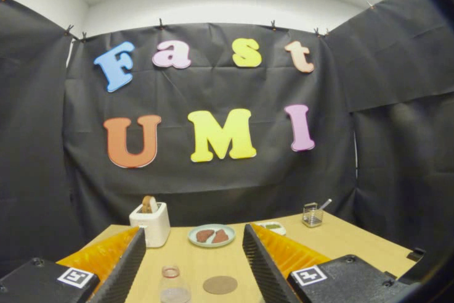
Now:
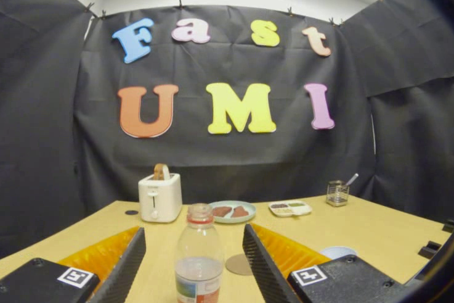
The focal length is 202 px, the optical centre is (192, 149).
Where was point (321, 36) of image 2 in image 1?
[305, 50]
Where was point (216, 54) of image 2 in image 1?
[197, 79]
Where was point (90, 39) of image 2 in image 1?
[72, 65]
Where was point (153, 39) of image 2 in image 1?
[134, 65]
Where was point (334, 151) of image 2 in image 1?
[315, 170]
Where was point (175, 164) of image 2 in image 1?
[162, 191]
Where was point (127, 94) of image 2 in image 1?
[112, 125]
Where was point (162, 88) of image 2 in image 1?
[145, 119]
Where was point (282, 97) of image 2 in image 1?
[262, 121]
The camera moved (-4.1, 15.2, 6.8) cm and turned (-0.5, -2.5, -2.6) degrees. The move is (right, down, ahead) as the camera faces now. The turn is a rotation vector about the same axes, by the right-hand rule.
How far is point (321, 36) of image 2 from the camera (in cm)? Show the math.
Same point in image 1: (305, 50)
Lens distortion: too large to triangulate
Estimated depth ≈ 98.4 cm
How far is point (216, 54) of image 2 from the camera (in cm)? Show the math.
Same point in image 1: (197, 79)
Lens distortion: too large to triangulate
Estimated depth ≈ 100.7 cm
